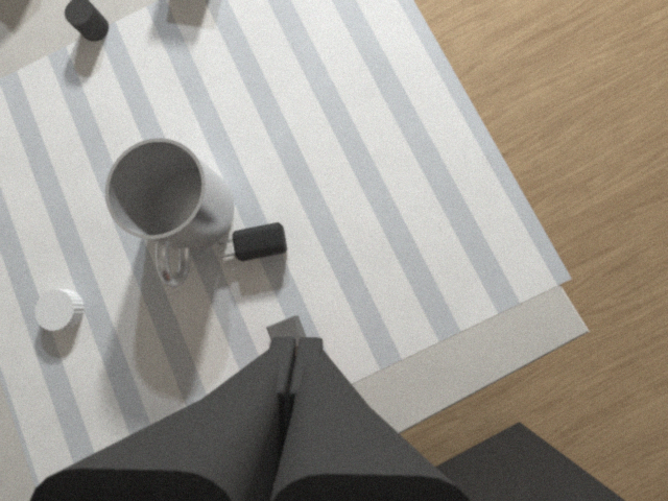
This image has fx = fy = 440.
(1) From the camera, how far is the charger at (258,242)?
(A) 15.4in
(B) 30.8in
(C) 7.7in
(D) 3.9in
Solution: A
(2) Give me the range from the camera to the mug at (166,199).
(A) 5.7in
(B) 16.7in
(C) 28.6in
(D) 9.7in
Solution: B
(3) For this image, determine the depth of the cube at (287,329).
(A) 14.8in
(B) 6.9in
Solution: A
